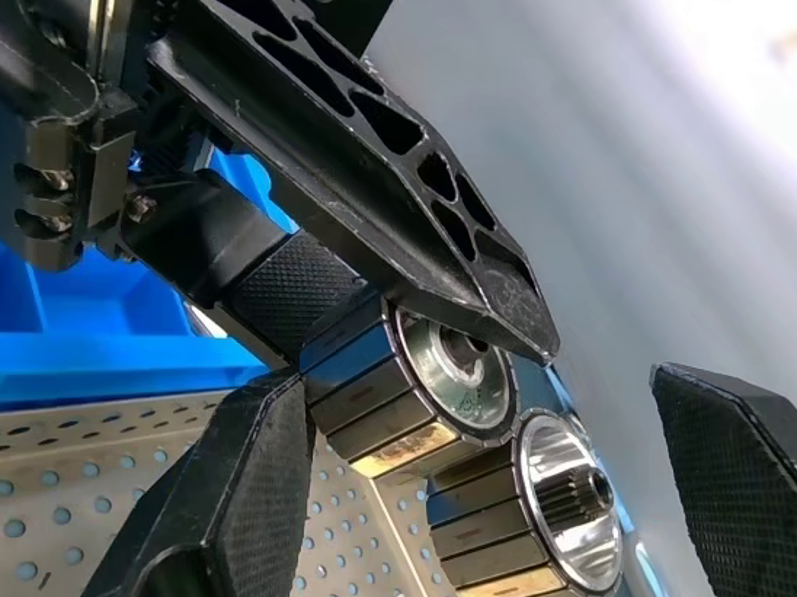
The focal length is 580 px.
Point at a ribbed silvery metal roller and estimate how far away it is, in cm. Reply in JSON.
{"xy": [527, 538], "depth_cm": 10.3}
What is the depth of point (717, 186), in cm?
52.9
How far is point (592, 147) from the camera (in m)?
0.606
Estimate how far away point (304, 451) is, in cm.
9.4
